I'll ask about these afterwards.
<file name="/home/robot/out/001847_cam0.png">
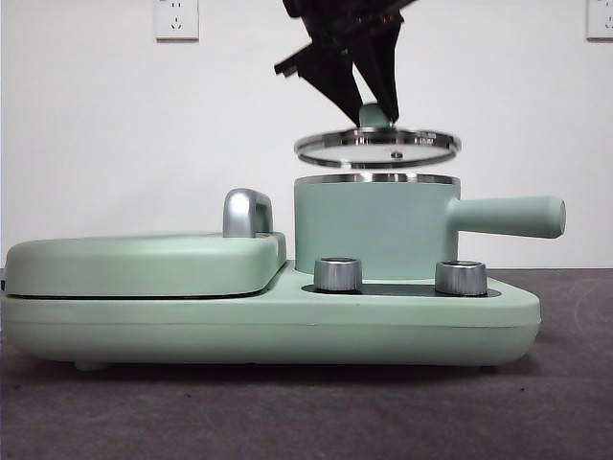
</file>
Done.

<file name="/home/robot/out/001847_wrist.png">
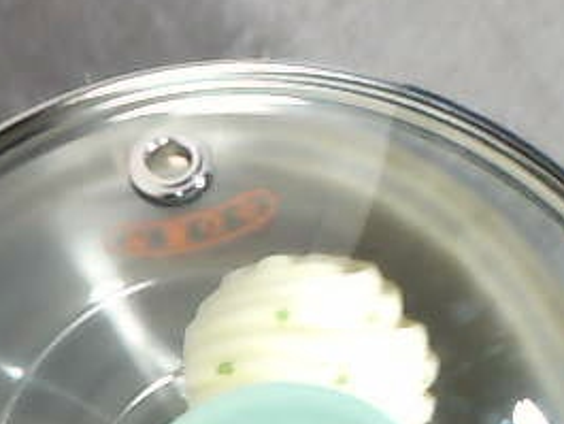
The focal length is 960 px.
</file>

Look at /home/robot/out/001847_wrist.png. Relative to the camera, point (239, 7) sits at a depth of 13.6 inches.
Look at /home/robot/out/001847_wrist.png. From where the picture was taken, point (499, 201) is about 7.2 inches away.
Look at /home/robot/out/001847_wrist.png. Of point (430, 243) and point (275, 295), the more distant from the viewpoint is point (430, 243).
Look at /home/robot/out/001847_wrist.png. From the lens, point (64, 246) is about 7.4 inches away.
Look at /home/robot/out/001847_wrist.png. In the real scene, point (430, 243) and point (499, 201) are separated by 0.6 inches, point to point.
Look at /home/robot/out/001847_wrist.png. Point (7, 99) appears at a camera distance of 12.9 inches.
